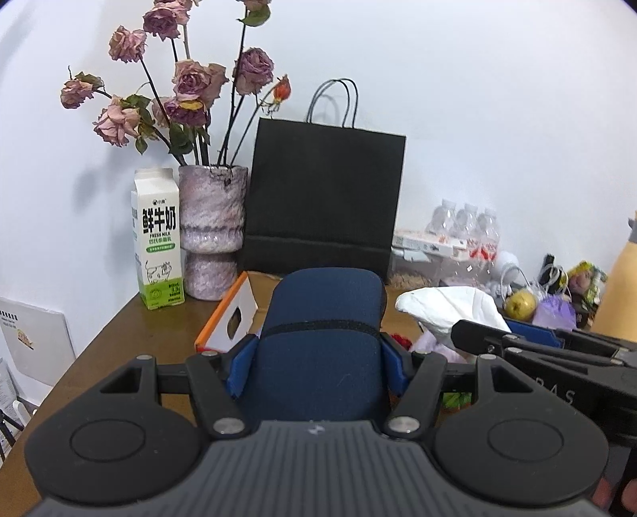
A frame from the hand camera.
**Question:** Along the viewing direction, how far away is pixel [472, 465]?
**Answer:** 1.6 inches

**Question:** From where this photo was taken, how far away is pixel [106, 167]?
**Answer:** 20.5 inches

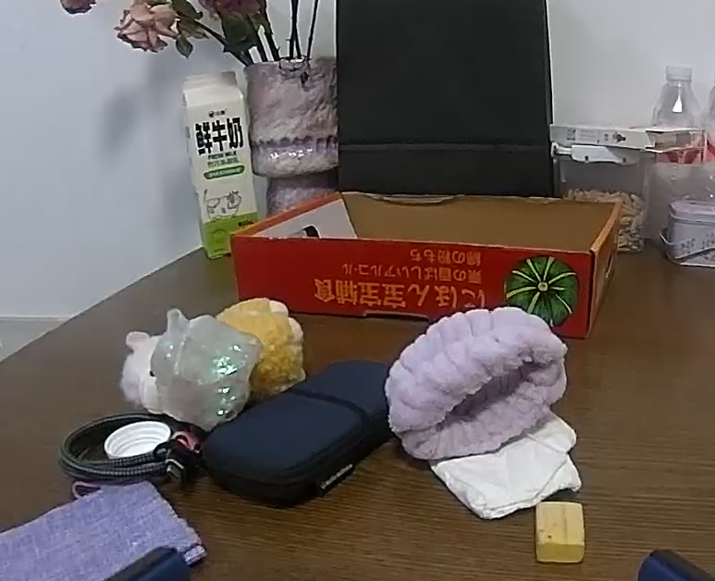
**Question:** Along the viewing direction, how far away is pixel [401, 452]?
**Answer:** 14.8 inches

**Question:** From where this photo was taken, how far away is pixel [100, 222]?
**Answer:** 44.3 inches

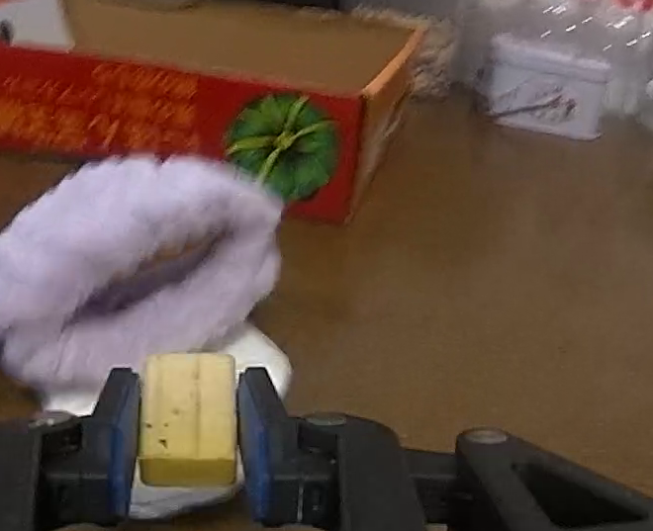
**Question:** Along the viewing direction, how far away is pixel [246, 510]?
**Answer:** 8.0 inches

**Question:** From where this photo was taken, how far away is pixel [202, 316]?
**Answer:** 8.9 inches

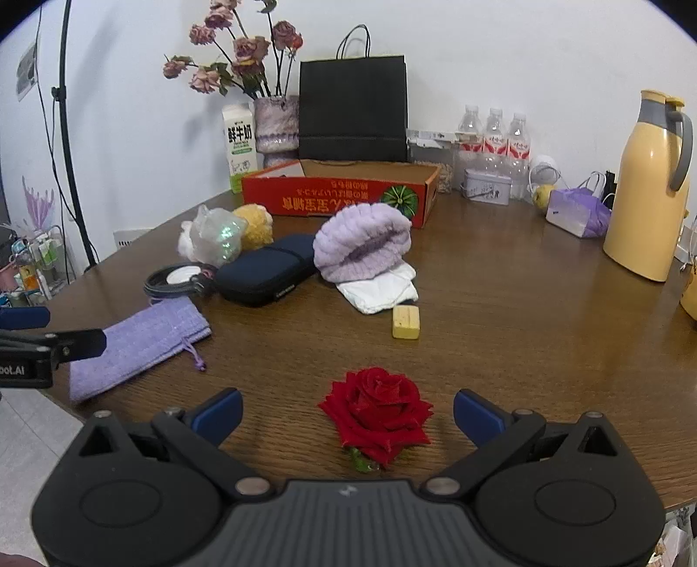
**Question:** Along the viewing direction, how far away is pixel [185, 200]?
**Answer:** 38.3 inches

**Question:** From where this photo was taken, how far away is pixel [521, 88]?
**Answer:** 22.4 inches

